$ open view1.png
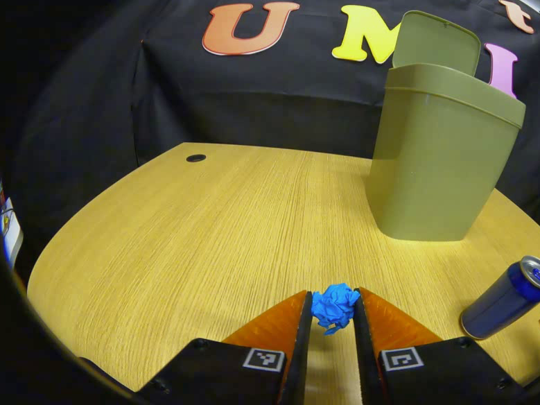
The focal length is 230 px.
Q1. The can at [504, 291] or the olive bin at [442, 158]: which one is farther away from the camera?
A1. The olive bin

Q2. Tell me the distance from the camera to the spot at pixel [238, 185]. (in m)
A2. 0.398 m

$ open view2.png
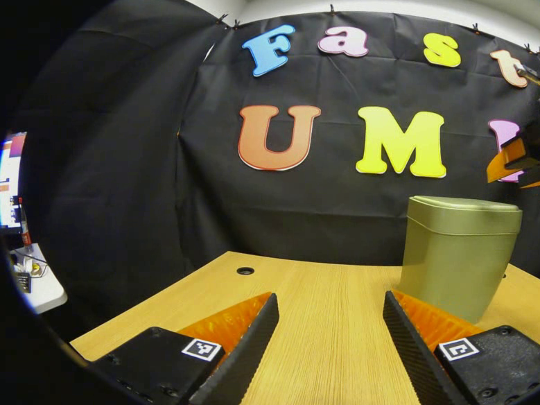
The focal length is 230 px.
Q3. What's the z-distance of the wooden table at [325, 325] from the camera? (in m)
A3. 0.333 m

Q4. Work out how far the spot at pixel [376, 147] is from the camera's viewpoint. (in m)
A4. 0.672 m

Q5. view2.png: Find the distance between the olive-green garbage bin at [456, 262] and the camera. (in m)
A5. 0.217 m

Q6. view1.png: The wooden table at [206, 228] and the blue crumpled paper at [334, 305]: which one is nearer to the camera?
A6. The blue crumpled paper

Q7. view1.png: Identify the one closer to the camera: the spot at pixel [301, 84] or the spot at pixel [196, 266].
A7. The spot at pixel [196, 266]

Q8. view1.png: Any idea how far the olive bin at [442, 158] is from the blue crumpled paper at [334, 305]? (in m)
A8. 0.212 m

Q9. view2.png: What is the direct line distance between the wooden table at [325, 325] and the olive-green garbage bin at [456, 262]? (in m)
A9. 0.255 m

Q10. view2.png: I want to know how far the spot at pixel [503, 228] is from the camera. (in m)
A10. 0.180 m

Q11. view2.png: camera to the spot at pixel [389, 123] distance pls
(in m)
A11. 0.653 m

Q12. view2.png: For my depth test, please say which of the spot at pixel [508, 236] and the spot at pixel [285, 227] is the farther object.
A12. The spot at pixel [285, 227]

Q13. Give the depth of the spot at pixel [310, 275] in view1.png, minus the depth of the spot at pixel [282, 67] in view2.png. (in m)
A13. -0.534 m

